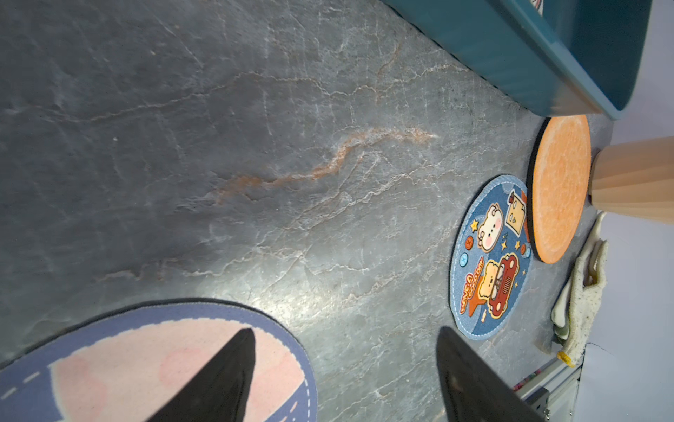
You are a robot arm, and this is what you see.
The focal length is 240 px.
Determine the axial distance between the fingertips and the blue-orange cat coaster at pixel (492, 248). (Unit: cm)
The blue-orange cat coaster at pixel (492, 248) is 15.5cm ahead.
The blue-orange cat coaster at pixel (492, 248), relative to the gripper: left side or right side?
That's right.
